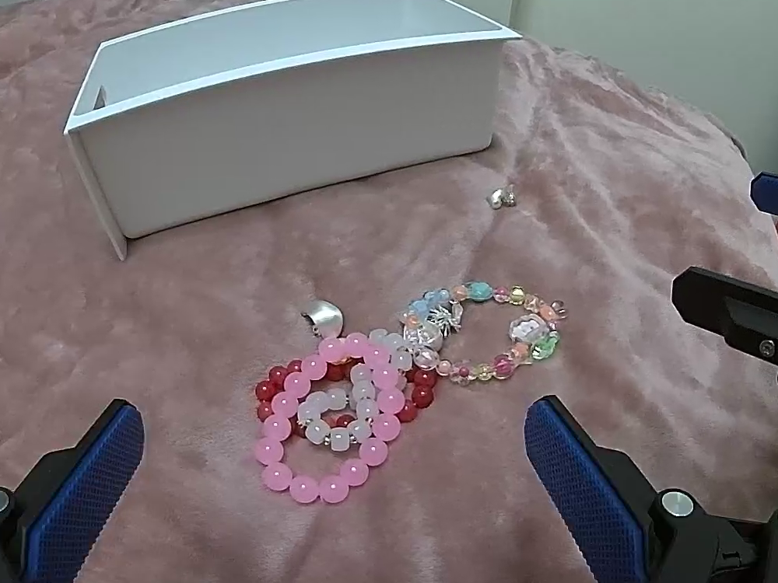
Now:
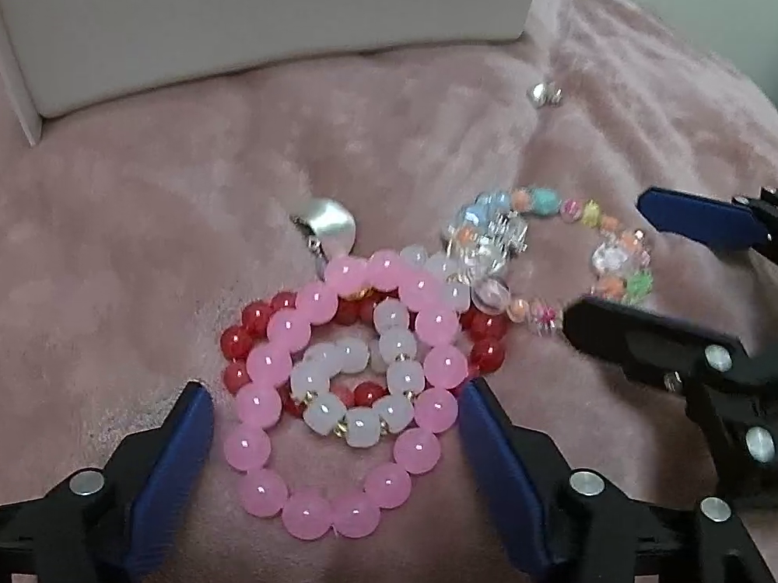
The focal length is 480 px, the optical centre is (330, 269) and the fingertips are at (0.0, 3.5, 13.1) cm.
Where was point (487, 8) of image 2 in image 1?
[454, 130]
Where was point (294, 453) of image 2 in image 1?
[298, 454]
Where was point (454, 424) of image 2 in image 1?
[398, 436]
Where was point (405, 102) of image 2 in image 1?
[382, 225]
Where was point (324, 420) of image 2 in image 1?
[317, 435]
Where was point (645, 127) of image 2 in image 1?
[586, 213]
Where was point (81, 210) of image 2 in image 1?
[161, 312]
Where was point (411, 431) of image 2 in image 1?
[369, 439]
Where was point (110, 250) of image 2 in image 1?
[181, 339]
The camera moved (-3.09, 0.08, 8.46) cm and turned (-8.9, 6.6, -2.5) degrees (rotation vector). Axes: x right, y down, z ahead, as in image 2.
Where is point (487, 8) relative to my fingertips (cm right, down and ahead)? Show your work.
Match in image 1: (454, 130)
Lens distortion: too large to triangulate
Estimated depth ≈ 23.0 cm
Right of the camera ≈ 8.8 cm
Down from the camera ≈ -14.7 cm
Offset = (right, down, depth) - fingertips = (8.8, -14.7, 23.0) - (0.0, 3.5, 13.1) = (8.8, -18.2, 9.9) cm
Between the fingers? no
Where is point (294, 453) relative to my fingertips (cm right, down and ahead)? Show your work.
Match in image 1: (298, 454)
Lens distortion: small
With the camera's turn undone = (298, 454) rotated by (8.9, -6.6, 2.5) degrees = (238, 372)
Parallax in y = 372 - 453 = -81 px
Pixels from centre = 372 - 269 = 103 px
Depth = (focal length * move down - pixels from centre * move ahead) / parallax = (480 * 0.08 - 103 * 8.46) / (-81) = (38.4 - 871.38) / (-81) = -832.98 / (-81) = 10.3 cm
Right of the camera ≈ -0.8 cm
Down from the camera ≈ 4.2 cm
Offset = (right, down, depth) - fingertips = (-0.8, 4.2, 10.3) - (0.0, 3.5, 13.1) = (-0.8, 0.7, -2.8) cm
Between the fingers? maybe
